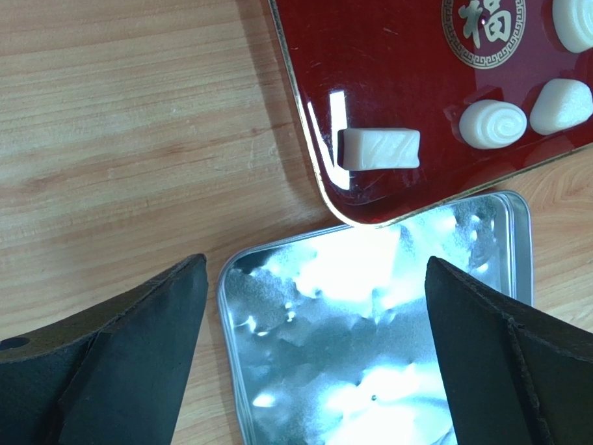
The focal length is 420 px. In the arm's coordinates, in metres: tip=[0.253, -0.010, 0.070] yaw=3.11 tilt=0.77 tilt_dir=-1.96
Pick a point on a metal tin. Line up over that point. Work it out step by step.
Metal tin: pixel (336, 375)
Spot straight below the gripper: (275, 233)
Offset right in the picture ~ 0.035 m
Offset up in the picture ~ -0.083 m
Picture right, in the arm's axes = (cos(yaw), sin(yaw)) = (cos(3.11), sin(3.11)) = (-1.000, 0.032)
Picture up, in the arm's axes = (-sin(yaw), cos(yaw)) = (-0.032, -1.000)
Move = offset right * picture right + offset up * picture up = 0.035 * (-1.000, 0.032) + (-0.083) * (-0.032, -1.000) = (-0.032, 0.084) m
Target = tip + move = (0.253, -0.010) + (-0.032, 0.084) = (0.221, 0.074) m
Distance to move = sqrt((-0.032)**2 + 0.084**2) = 0.090 m
Lined up already (within 0.02 m)? 0.090 >= 0.02, so no
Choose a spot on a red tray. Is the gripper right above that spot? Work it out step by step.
Red tray: pixel (371, 29)
Spot straight below the gripper: (275, 233)
Offset right in the picture ~ 0.048 m
Offset up in the picture ~ 0.100 m
Picture right, in the arm's axes = (cos(yaw), sin(yaw)) = (cos(3.11), sin(3.11)) = (-1.000, 0.032)
Picture up, in the arm's axes = (-sin(yaw), cos(yaw)) = (-0.032, -1.000)
Move = offset right * picture right + offset up * picture up = 0.048 * (-1.000, 0.032) + 0.100 * (-0.032, -1.000) = (-0.051, -0.098) m
Target = tip + move = (0.253, -0.010) + (-0.051, -0.098) = (0.202, -0.108) m
Distance to move = sqrt((-0.051)**2 + (-0.098)**2) = 0.110 m
Lined up (within 0.02 m)? 0.110 >= 0.02, so no
